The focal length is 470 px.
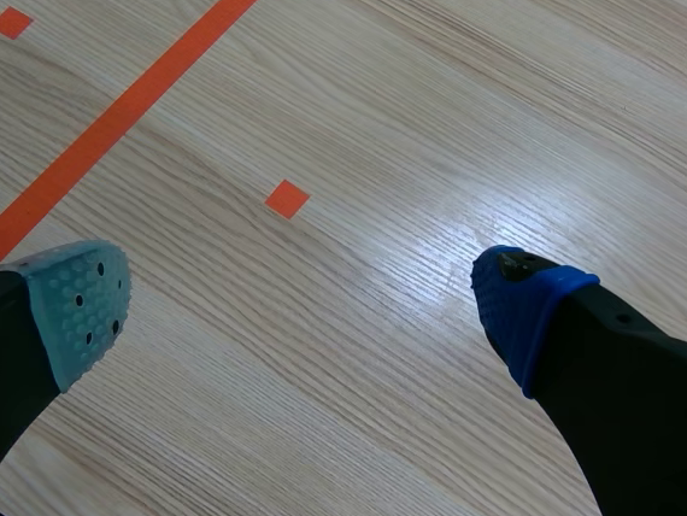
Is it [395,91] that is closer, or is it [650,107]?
[395,91]

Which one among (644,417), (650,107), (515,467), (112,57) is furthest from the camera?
(650,107)

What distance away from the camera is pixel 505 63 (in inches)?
13.56

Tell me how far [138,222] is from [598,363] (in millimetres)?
254

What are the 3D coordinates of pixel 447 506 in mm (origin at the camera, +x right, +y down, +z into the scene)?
(54, 129, 245)

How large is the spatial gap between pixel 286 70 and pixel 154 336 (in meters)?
0.193

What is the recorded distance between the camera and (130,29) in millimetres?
313

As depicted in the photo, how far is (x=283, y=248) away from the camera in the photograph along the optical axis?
0.914ft

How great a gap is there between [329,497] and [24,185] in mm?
244

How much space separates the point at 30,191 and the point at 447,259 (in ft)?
0.817

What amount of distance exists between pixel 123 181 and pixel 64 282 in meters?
0.211

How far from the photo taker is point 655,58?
0.365 meters

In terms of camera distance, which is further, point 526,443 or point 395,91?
point 395,91

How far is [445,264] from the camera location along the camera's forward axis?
288 millimetres

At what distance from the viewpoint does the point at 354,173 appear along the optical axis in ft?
0.985

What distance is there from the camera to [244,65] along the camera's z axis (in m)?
0.316

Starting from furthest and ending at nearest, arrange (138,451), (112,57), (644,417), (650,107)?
(650,107) > (112,57) > (138,451) > (644,417)

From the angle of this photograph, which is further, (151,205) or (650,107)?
(650,107)

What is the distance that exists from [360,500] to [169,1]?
34.1cm

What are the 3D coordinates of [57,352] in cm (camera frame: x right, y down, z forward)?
(-5.5, 1.8, 8.9)

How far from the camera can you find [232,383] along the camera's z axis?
0.825 feet

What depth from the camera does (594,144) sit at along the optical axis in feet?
1.086

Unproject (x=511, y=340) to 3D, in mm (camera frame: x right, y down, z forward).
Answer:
(38, 19, 106)
